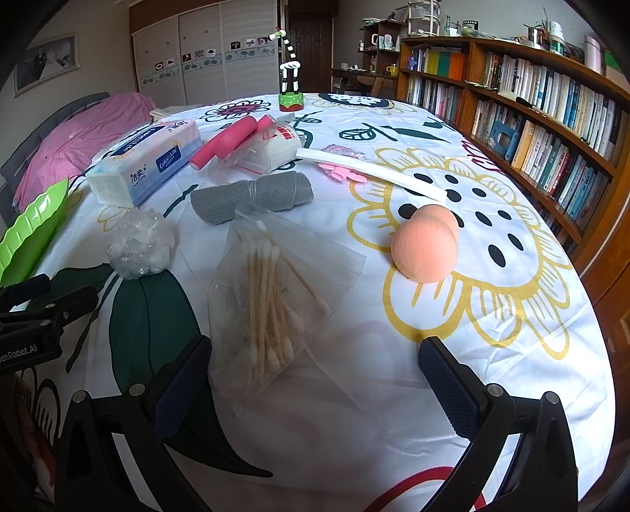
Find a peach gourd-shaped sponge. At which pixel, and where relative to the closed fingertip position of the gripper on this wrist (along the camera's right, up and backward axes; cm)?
[425, 245], offset (5.6, 4.8, 1.3)

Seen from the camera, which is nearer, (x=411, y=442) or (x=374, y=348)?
(x=411, y=442)

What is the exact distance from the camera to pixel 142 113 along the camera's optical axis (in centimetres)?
146.4

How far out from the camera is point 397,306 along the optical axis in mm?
126

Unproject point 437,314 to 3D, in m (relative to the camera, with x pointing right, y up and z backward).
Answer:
(0.068, -0.026, -0.122)

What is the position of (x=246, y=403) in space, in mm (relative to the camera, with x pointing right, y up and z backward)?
(-31, -60, -93)

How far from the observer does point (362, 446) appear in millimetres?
81

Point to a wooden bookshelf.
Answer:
(523, 117)

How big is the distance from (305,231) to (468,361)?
128 millimetres

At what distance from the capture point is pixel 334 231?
162 mm

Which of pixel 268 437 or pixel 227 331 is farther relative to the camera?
pixel 227 331

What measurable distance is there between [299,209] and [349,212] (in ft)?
0.12

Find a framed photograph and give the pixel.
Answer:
(45, 63)

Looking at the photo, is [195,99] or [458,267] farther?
[195,99]

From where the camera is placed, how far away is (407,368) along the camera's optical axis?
0.340 ft

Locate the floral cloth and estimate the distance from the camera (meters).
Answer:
(393,373), 0.102 meters

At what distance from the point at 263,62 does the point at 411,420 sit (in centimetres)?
385.5

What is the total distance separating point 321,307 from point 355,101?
1.611 ft

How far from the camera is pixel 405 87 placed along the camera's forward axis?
4.262 ft

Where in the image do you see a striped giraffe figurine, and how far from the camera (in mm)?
[290, 75], 326 mm

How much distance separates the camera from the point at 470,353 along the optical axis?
10.5cm

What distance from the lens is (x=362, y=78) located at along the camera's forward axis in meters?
1.36
